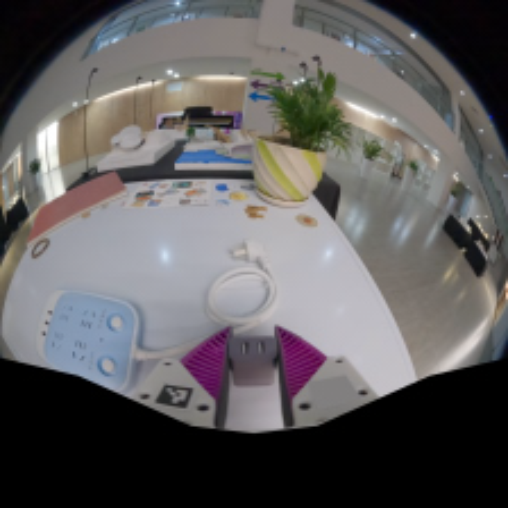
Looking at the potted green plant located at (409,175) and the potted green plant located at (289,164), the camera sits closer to the potted green plant located at (289,164).
